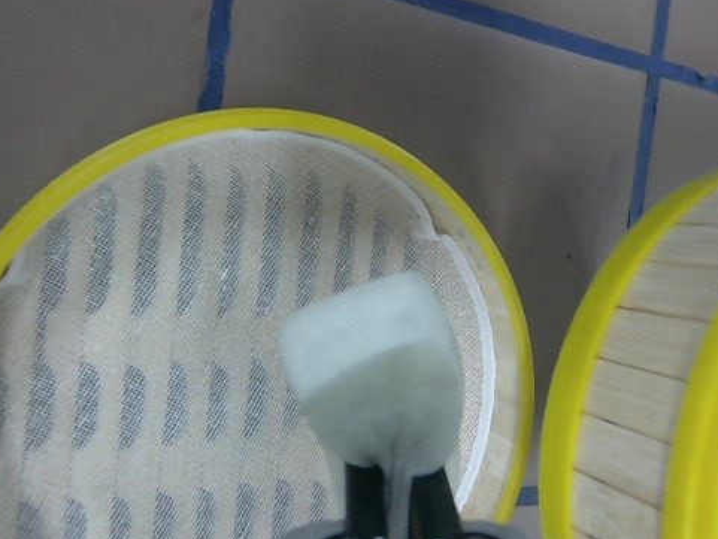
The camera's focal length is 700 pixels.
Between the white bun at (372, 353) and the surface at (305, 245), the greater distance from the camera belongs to the surface at (305, 245).
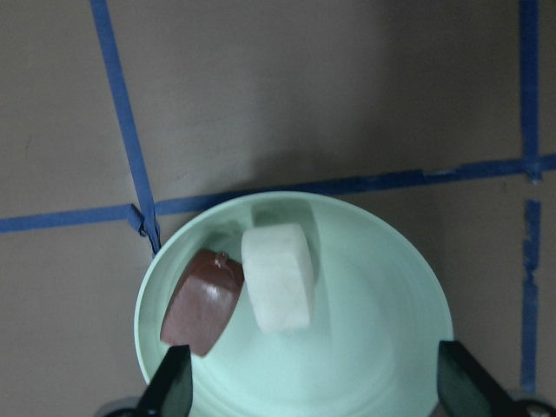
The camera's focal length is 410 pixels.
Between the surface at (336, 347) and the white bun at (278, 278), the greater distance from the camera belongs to the surface at (336, 347).
